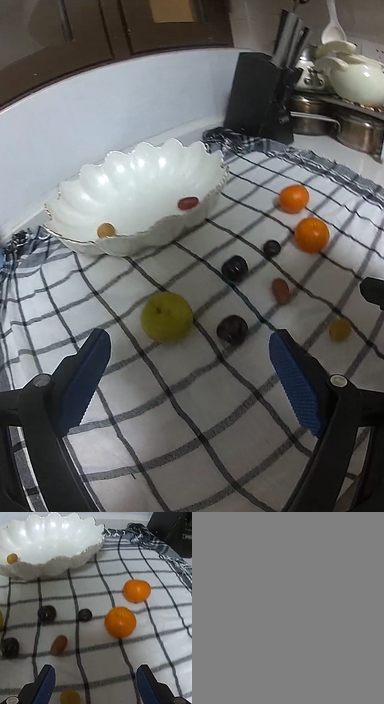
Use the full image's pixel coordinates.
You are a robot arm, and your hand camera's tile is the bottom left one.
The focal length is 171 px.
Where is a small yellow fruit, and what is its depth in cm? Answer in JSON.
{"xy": [70, 698], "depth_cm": 17.2}
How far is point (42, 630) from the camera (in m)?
0.243
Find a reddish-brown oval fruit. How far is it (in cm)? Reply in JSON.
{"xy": [59, 645], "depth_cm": 21.8}
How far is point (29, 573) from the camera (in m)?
0.266
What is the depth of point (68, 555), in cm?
35.9
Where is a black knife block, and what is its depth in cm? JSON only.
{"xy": [179, 517], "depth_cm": 33.5}
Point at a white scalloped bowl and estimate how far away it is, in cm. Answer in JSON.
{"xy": [43, 528], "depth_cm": 40.7}
